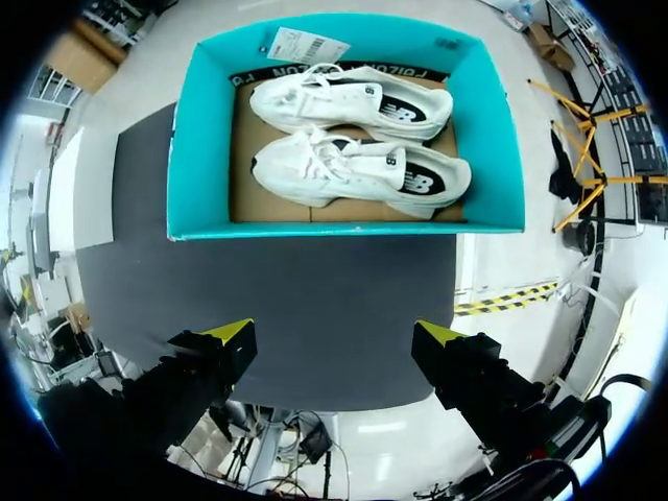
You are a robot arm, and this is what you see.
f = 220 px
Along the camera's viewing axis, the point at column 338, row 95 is 230 mm out.
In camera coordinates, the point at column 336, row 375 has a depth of 379 mm.
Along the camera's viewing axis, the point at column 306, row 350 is 373 mm out.
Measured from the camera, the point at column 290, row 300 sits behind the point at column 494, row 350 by 303 mm.
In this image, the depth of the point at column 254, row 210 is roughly 334 mm.
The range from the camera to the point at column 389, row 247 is 345 mm.
